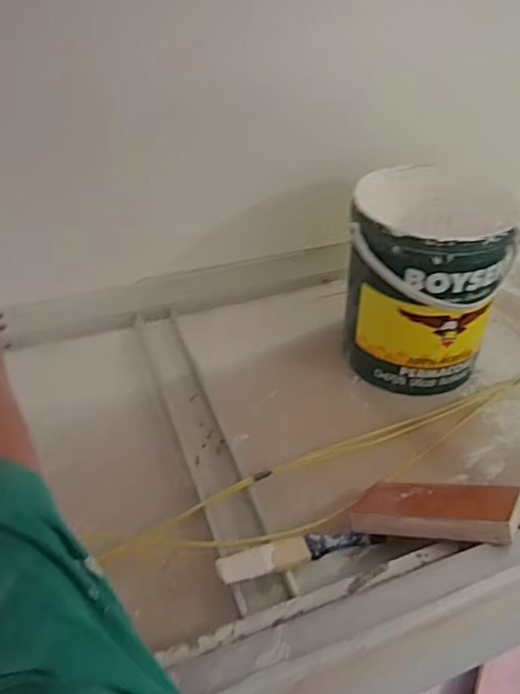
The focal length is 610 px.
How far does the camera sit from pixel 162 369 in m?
0.702

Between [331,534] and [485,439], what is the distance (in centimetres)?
21.5

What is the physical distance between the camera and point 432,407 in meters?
0.655

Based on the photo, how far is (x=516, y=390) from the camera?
679mm

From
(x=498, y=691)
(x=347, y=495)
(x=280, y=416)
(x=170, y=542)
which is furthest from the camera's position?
(x=498, y=691)

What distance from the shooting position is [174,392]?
67.1cm

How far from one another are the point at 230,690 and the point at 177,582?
0.129m

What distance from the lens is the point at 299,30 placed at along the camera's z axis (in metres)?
0.644

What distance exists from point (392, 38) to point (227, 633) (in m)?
0.583

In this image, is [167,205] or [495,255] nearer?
[495,255]

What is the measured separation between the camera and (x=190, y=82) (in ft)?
2.172

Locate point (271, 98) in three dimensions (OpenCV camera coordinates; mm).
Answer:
(14, -272, 685)

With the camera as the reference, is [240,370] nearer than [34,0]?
No

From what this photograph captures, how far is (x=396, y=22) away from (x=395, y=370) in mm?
357

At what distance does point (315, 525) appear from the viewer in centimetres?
52.9

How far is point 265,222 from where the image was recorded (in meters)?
0.753

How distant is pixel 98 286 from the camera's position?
73.0cm

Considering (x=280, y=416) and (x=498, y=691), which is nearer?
(x=280, y=416)

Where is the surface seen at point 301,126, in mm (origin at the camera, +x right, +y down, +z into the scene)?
(48, -249, 702)

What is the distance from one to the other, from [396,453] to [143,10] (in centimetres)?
50.2

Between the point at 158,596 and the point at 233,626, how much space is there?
81 millimetres

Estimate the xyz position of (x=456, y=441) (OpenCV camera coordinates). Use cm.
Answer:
(20.5, 9.8, 62.1)

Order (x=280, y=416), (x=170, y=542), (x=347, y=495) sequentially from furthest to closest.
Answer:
(x=280, y=416), (x=347, y=495), (x=170, y=542)
